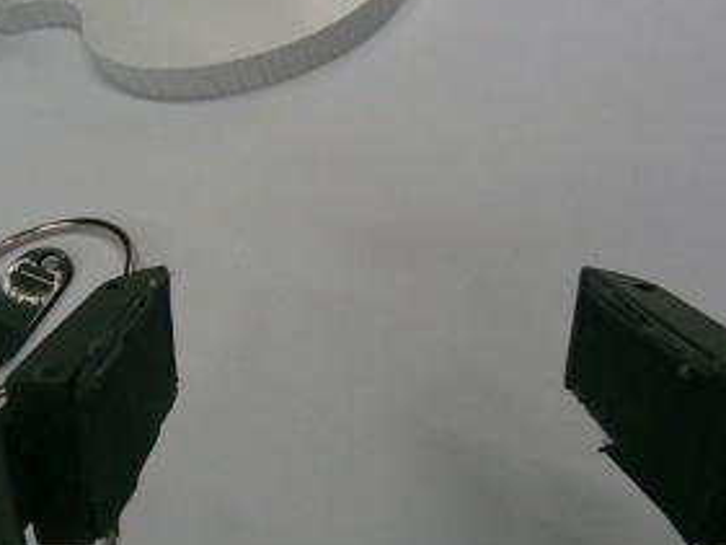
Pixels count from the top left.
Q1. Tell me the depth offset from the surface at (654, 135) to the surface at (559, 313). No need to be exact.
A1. -34mm

